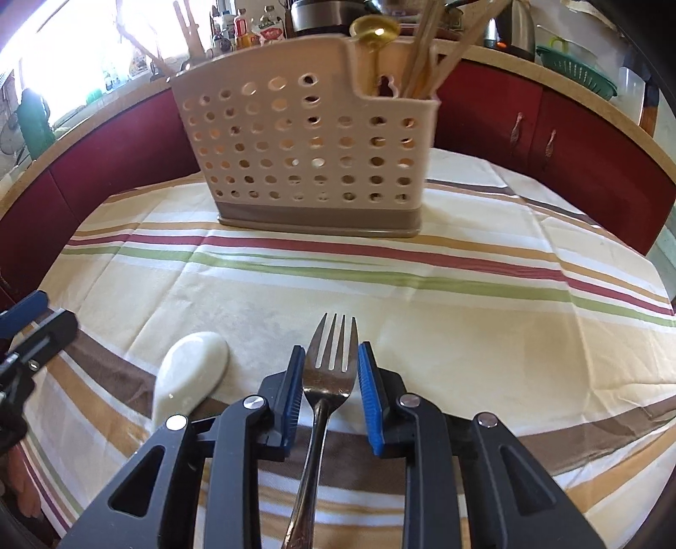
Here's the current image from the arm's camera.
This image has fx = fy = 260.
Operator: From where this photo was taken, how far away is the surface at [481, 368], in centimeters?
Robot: That's 12.6 cm.
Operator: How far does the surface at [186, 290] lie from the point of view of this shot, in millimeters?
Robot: 180 mm.
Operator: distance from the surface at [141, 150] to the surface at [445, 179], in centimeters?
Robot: Estimated: 68.1 cm.
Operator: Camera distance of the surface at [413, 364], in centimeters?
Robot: Around 13.3 cm.
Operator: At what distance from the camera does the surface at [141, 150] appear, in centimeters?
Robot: 45.4 cm from the camera.
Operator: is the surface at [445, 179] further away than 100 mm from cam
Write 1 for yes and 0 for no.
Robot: 1
